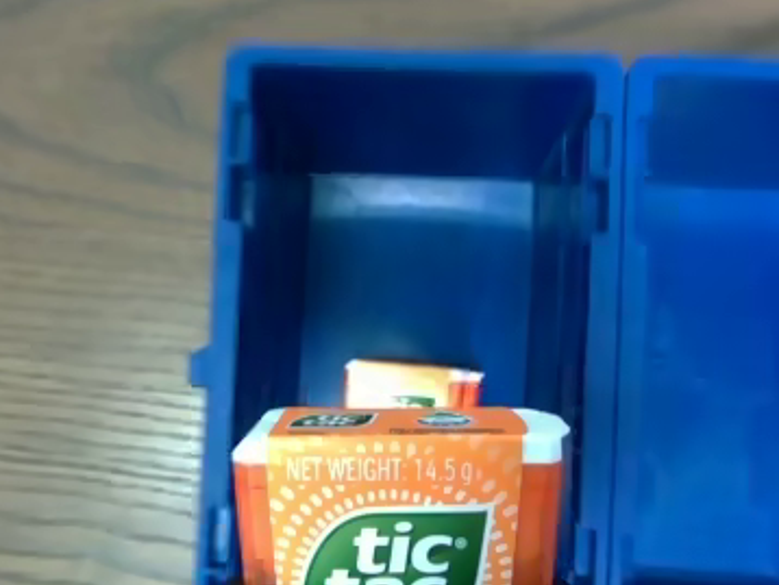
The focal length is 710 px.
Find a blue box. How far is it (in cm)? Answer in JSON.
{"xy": [740, 257], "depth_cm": 24.2}
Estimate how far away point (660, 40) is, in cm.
25.3
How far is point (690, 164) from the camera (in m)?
0.223
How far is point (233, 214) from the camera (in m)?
0.174
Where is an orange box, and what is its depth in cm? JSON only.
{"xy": [397, 501], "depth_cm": 7.9}
